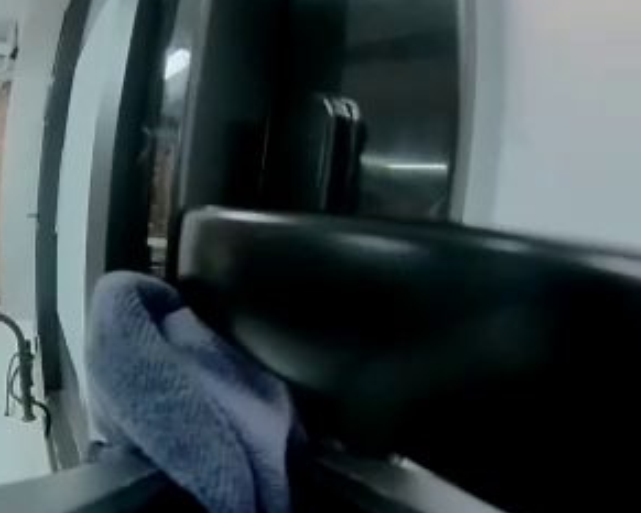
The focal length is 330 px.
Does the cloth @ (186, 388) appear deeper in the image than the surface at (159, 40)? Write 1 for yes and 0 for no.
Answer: 0
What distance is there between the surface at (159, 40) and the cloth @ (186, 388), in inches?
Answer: 5.9
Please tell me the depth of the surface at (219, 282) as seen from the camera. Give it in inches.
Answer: 4.1
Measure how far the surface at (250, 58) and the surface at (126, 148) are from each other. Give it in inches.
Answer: 2.7
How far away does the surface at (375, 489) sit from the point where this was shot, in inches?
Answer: 2.9
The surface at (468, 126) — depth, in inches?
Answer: 3.5
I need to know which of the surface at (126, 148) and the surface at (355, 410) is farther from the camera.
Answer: surface at (126, 148)
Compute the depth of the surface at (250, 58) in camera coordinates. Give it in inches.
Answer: 4.5
